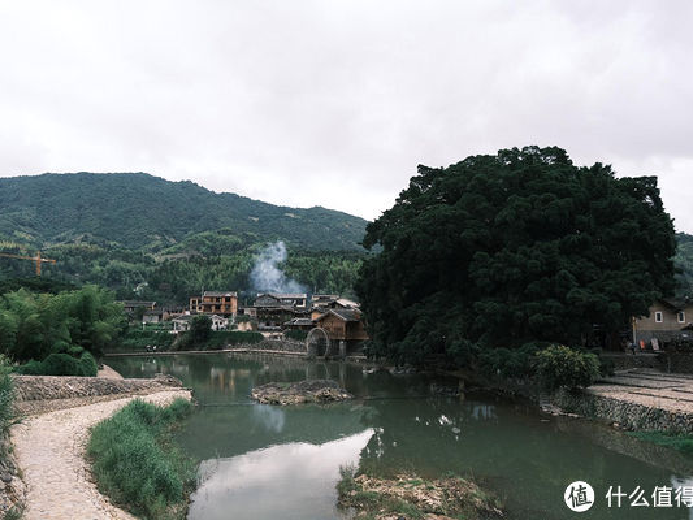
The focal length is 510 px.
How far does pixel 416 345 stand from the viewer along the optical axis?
2540cm

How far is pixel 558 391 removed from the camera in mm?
21530

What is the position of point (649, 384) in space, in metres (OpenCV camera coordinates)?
(12.77, 5.23, 21.87)

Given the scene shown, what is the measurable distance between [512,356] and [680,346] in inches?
462

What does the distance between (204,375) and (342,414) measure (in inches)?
740

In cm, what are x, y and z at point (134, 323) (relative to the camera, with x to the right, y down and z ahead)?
(-2888, 860, 6940)

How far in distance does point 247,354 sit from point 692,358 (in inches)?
1664

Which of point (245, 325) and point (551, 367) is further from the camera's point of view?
point (245, 325)

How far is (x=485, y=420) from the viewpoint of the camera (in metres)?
20.1

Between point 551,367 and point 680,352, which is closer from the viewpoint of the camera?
point 551,367

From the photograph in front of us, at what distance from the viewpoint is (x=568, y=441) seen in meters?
16.6

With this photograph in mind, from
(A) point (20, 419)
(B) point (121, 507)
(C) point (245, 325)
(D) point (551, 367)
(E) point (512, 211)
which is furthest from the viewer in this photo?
(C) point (245, 325)

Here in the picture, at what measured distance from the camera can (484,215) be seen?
26.6 metres

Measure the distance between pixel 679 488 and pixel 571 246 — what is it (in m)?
13.9

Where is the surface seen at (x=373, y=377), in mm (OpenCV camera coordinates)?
(1861, 8022, 35010)

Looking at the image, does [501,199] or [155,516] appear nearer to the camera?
[155,516]

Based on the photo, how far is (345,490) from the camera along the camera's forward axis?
11853 mm

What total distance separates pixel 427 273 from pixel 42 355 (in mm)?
20057

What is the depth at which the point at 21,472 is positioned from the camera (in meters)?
9.54

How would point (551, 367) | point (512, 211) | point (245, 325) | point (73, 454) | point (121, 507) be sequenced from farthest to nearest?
point (245, 325) → point (512, 211) → point (551, 367) → point (73, 454) → point (121, 507)

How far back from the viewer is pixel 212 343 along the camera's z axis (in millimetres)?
59806

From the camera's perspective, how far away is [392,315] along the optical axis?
101 ft

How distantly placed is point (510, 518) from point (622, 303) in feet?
47.4
